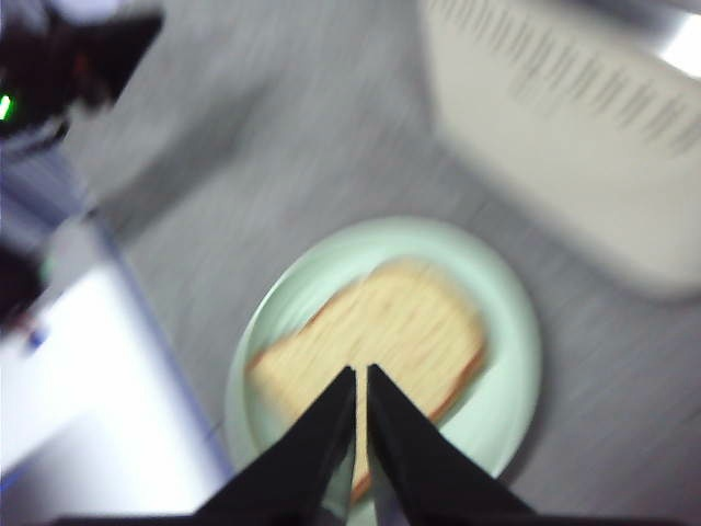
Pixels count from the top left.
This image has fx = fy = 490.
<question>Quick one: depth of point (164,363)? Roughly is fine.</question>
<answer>The estimated depth of point (164,363) from the camera is 0.40 m.</answer>
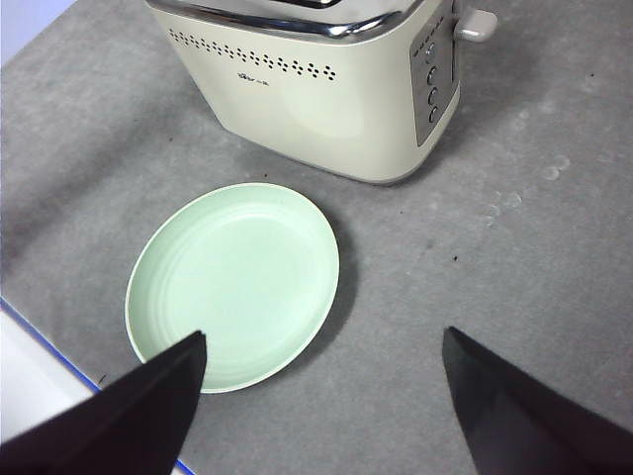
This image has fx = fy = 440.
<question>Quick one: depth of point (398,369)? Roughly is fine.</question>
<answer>The estimated depth of point (398,369) from the camera is 0.35 m.</answer>
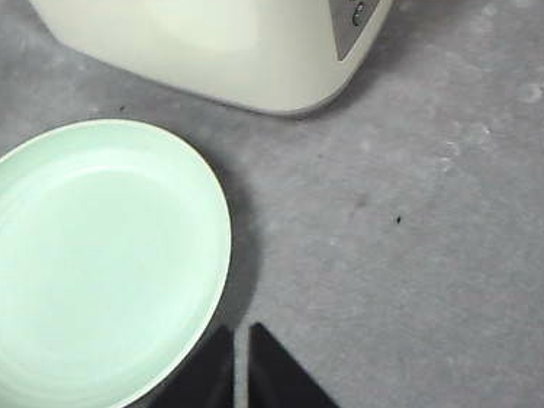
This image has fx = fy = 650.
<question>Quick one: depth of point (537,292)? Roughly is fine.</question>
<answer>The estimated depth of point (537,292) from the camera is 0.36 m.</answer>
